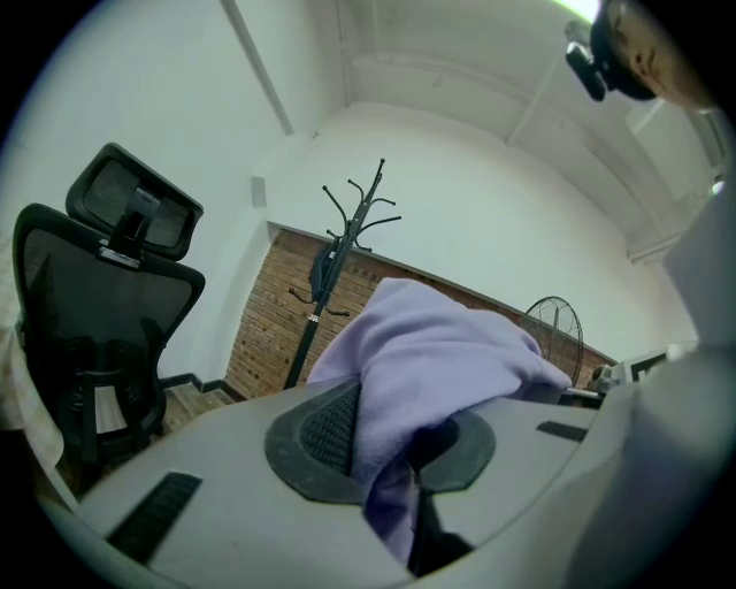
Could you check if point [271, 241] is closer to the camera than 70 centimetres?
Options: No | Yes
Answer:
No
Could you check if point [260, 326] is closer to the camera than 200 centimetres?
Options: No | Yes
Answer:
Yes
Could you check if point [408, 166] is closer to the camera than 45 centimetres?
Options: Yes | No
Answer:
No
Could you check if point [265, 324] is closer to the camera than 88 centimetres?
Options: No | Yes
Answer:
No
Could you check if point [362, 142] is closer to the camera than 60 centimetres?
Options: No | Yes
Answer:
No
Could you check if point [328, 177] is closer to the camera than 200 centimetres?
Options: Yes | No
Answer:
Yes
